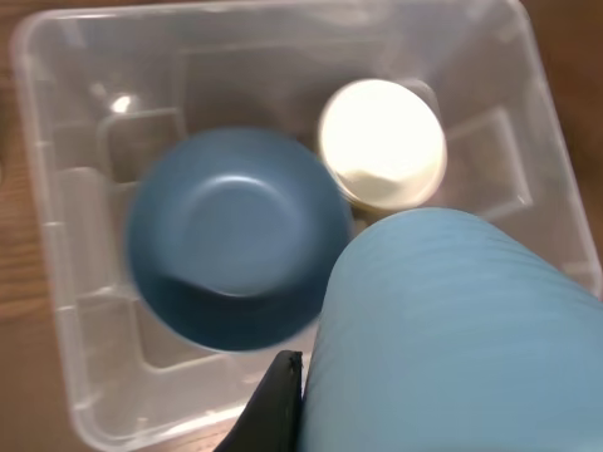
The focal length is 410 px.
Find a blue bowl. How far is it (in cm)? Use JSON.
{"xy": [239, 236], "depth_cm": 36.5}
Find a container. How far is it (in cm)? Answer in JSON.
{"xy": [141, 75], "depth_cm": 33.1}
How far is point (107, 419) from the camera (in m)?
0.241
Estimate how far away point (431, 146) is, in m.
0.390
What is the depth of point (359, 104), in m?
0.380
